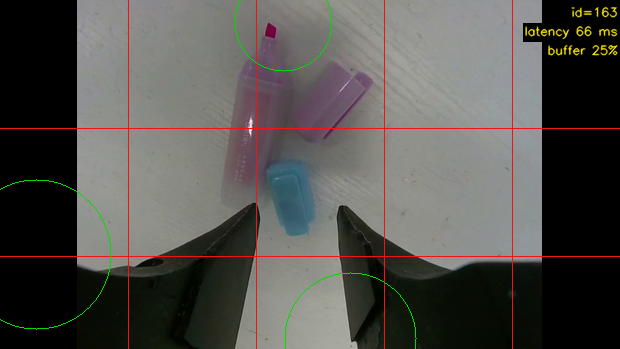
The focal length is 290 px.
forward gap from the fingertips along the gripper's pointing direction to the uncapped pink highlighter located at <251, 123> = 3.6 cm
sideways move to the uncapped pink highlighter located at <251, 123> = Left 2.5 cm
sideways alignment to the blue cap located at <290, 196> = Left 0.5 cm
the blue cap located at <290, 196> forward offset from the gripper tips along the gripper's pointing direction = 1.6 cm
